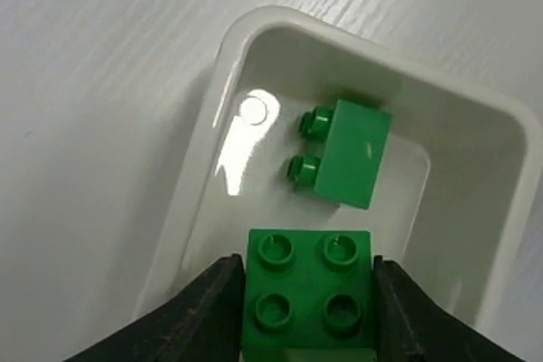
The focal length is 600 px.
How far is the green lego at [310, 316] from the end effector fingertips? Tell me briefly.
About 1.6 cm.

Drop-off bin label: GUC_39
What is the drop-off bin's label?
GUC_39

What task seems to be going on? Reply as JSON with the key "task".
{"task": "picking up or placing green toy bricks in a white tray"}

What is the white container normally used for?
It is normally used for holding or sorting small items.

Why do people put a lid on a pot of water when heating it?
A lid traps heat so the water boils faster.

What is the lateral distance, with direction, from the gripper tips to the white tray at [511, 135]? Tell me briefly.
Should be 5.9 cm right.

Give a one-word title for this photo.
Bricks

